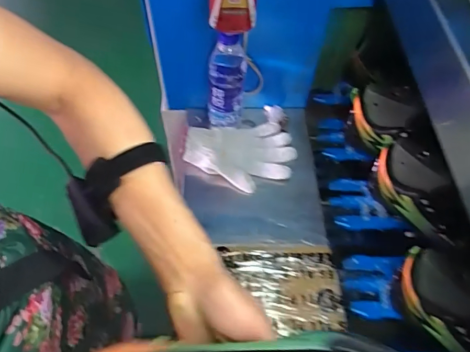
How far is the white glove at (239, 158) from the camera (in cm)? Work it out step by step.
Edges: (183, 159), (296, 152)
Real span: about 20.4 cm
Span in the image = sqrt((296 - 183)^2 + (159 - 152)^2) = 113 px
Focal length: about 410 px
Depth = focal length * real span / span in the image = 410 * 20.4 / 113 = 74.0 cm
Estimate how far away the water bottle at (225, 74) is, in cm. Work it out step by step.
Edges: (228, 34), (226, 127)
Real span: about 16.3 cm
Span in the image = sqrt((228 - 226)^2 + (127 - 34)^2) = 93 px
Depth = focal length * real span / span in the image = 410 * 16.3 / 93 = 71.9 cm
